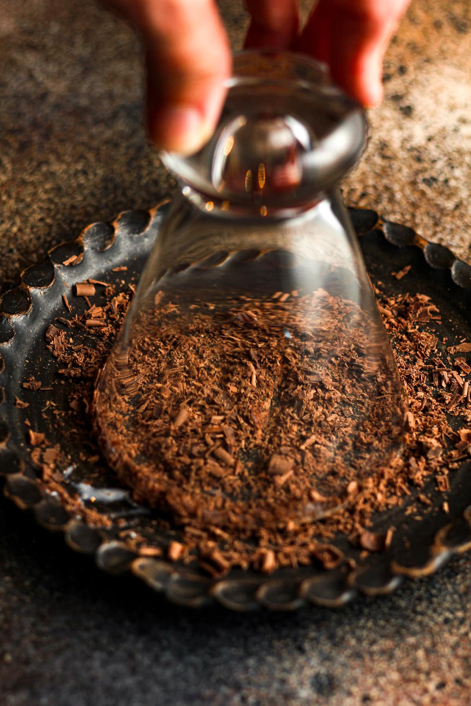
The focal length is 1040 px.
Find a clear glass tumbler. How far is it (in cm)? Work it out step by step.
Pixel: (256, 321)
Edges: (232, 529), (288, 56)
Span in the image = √((288 - 232)² + (529 - 56)²) = 476 px
True span ≈ 10.0 cm
Distance = focal length × true span / span in the image = 1040 × 10.0 / 476 = 21.8 cm
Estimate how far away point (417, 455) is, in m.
0.22
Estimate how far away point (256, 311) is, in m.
0.23
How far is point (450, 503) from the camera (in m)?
0.21
